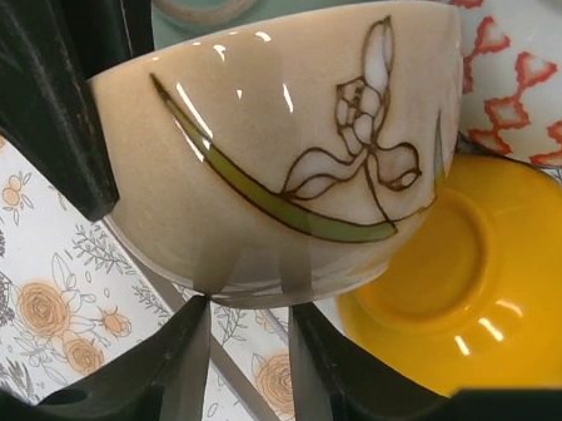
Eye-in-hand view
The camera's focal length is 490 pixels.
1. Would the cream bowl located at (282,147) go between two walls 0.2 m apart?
yes
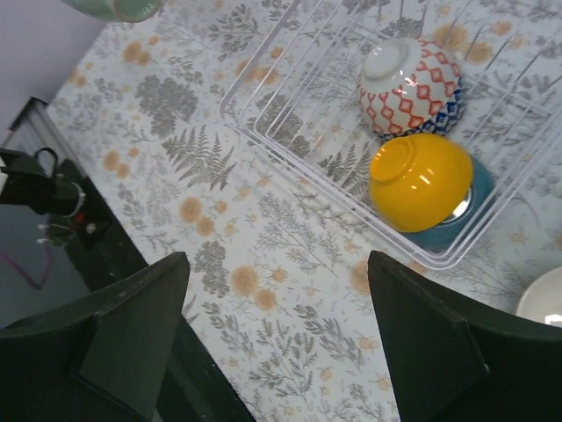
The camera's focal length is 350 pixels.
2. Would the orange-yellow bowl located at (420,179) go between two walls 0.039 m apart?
no
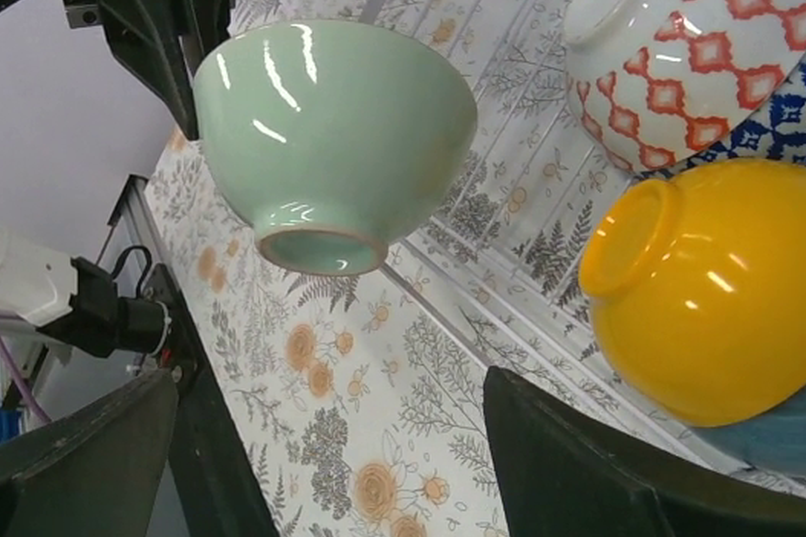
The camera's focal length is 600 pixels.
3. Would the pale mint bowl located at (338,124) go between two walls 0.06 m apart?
no
